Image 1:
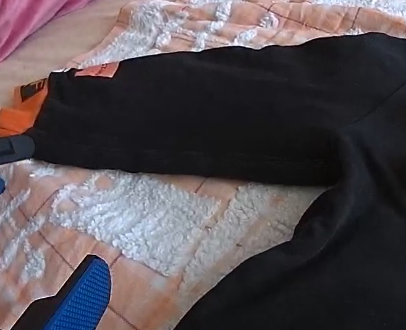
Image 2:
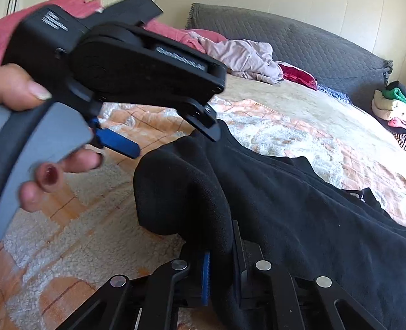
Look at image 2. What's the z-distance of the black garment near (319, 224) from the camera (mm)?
158 mm
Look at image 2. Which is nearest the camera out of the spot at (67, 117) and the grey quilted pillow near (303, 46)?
the spot at (67, 117)
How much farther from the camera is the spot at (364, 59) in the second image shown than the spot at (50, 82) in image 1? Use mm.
815 mm
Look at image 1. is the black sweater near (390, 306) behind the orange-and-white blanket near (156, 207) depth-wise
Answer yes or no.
no
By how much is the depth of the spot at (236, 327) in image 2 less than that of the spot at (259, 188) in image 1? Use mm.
149 mm
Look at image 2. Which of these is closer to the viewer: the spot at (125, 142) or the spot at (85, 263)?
the spot at (85, 263)
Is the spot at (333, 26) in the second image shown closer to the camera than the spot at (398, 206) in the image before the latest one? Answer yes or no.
no
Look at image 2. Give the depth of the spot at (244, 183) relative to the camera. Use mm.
186 mm
